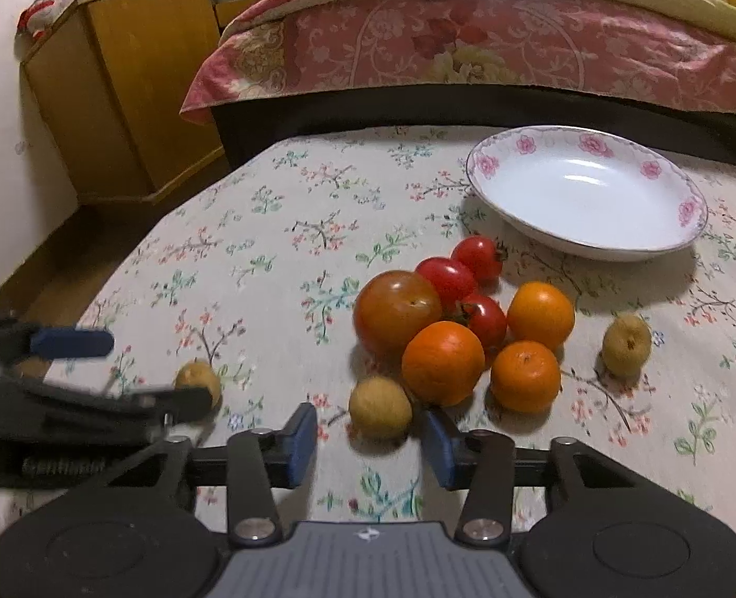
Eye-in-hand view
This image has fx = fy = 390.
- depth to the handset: not in the image
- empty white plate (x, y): column 588, row 191
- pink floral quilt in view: yes
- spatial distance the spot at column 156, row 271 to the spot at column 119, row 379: 11 centimetres
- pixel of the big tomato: column 397, row 309
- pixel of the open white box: open white box not found
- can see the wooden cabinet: yes
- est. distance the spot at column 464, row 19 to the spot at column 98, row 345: 41 centimetres
